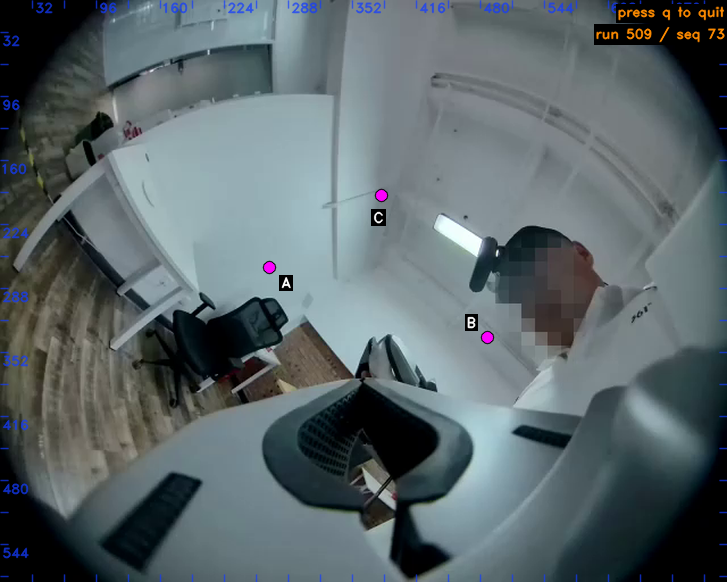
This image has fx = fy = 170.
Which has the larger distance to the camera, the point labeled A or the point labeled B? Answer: the point labeled B
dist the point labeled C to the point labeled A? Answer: 1.77 m
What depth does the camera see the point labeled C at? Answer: 2.22 m
